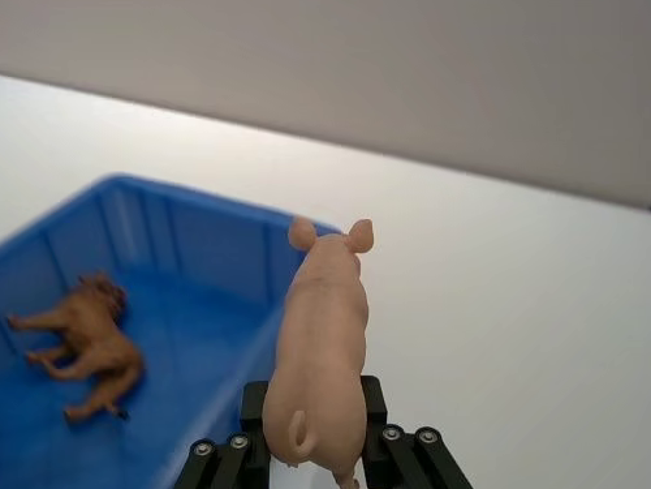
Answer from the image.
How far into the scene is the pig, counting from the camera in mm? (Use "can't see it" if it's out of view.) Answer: 157 millimetres
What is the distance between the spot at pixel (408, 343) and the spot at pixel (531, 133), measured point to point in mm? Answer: 261 millimetres
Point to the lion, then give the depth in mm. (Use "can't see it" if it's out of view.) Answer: (91, 343), 279 millimetres
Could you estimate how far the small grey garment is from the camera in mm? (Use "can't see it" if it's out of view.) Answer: can't see it
